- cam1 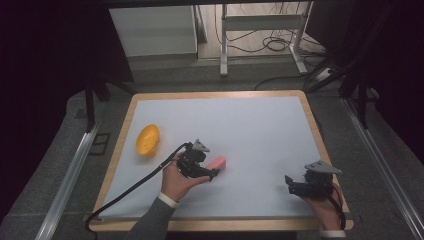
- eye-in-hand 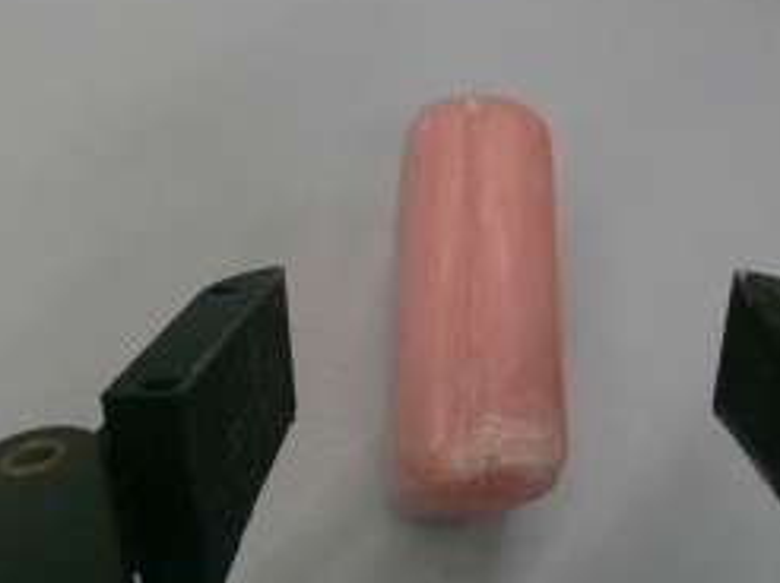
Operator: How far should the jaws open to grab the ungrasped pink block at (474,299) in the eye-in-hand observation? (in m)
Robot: ~0.030m.
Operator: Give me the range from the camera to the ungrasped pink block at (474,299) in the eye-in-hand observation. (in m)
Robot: ~0.119m.
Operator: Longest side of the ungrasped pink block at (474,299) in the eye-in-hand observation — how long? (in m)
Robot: ~0.079m.
